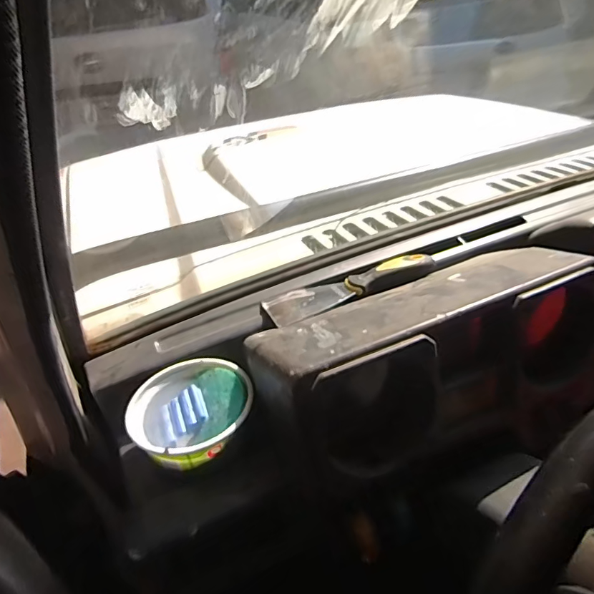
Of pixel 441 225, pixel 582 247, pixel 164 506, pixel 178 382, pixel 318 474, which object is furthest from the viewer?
pixel 441 225

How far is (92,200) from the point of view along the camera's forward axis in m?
1.16

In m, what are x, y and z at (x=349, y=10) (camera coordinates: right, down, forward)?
(0.027, -0.147, 0.233)

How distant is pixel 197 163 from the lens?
3.863ft

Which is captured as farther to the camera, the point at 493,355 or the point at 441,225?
the point at 441,225

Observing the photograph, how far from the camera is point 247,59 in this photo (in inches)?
9.18

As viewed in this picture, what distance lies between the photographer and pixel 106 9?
175 millimetres

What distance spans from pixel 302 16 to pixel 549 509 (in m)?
0.26

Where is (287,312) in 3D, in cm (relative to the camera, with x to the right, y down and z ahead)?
(-1.0, 1.6, 48.7)

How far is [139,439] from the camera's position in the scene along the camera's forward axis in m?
0.39

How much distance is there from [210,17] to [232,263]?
54.1cm

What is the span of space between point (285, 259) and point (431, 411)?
39.9 centimetres

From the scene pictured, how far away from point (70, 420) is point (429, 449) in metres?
0.34

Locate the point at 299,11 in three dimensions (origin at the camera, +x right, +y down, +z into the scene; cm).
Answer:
(0.1, -13.8, 22.0)

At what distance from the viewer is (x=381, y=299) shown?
0.45 meters

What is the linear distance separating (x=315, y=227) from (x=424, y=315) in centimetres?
43.2

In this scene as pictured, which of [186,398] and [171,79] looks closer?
[171,79]

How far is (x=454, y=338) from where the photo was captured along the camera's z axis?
14.99 inches

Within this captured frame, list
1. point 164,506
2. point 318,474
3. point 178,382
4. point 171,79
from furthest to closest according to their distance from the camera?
point 178,382 → point 164,506 → point 318,474 → point 171,79

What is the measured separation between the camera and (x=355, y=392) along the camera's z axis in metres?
0.39

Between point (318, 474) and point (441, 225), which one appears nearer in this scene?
point (318, 474)

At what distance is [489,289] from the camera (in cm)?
41.6

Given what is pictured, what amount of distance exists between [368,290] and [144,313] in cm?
34.4
